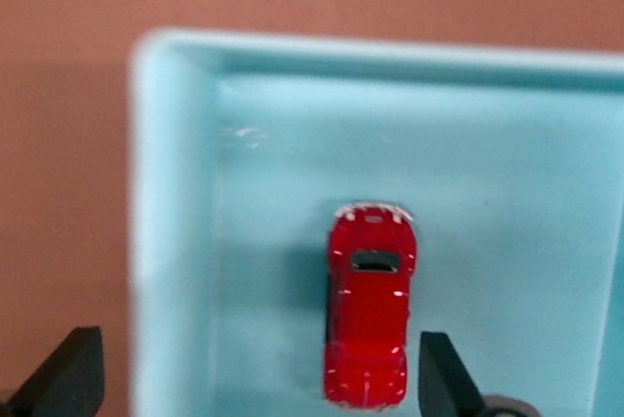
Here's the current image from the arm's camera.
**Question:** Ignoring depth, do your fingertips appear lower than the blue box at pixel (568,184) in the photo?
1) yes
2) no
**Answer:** 1) yes

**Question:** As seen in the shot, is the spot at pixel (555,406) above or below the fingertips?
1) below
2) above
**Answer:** 1) below

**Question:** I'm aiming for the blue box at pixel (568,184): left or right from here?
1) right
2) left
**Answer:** 1) right

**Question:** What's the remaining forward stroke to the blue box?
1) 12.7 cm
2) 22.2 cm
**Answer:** 1) 12.7 cm

